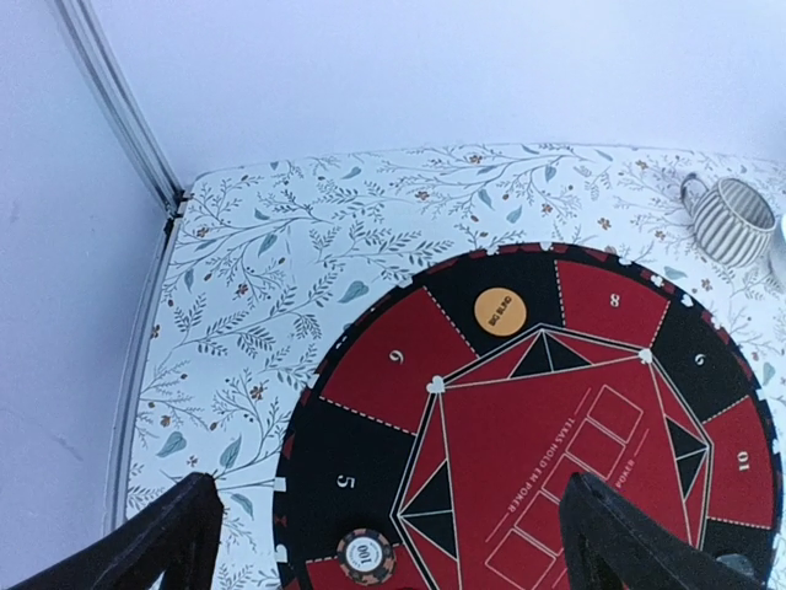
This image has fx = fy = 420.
A speaker who always confuses left and right asks for 'the left one' of the orange chip near (500,311) and the black chip near (366,557) in this picture. Which do they actually want, the orange chip near (500,311) or the black chip near (366,557)? The orange chip.
Which way do you tap the orange chip near (500,311), right or left in this view, to open the gap between it and the black chip near (366,557)? Right.
Someone says the black chip near (366,557) is farther from the camera than the orange chip near (500,311). Are they right? No.
